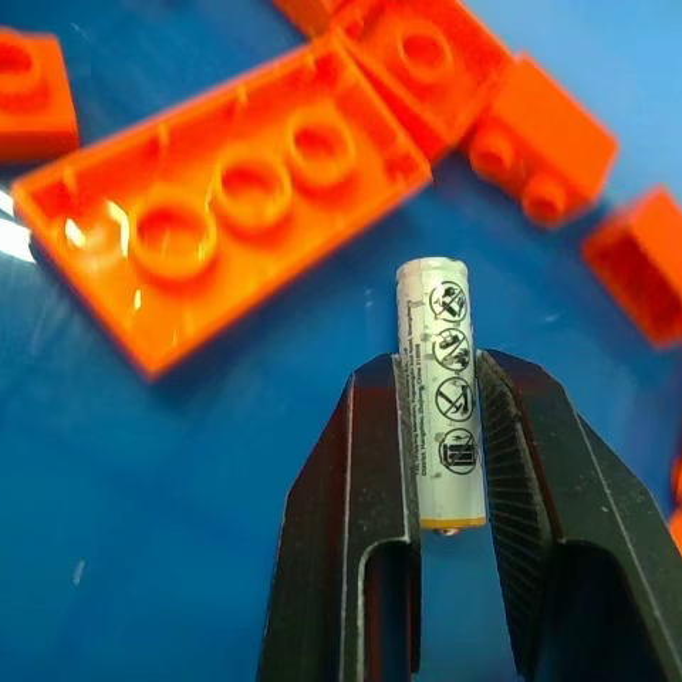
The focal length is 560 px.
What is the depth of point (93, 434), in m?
0.09
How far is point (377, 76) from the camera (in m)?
0.12
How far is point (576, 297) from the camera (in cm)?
14.8
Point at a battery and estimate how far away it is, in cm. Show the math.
Location: (431, 284)
Edges: (429, 257), (451, 529)
Span in pixels = sqrt((451 - 429)**2 + (529 - 257)**2) = 273 px
Real span ~ 5.0 cm
Depth = focal length * real span / span in pixels = 560 * 5.0 / 273 = 10.3 cm
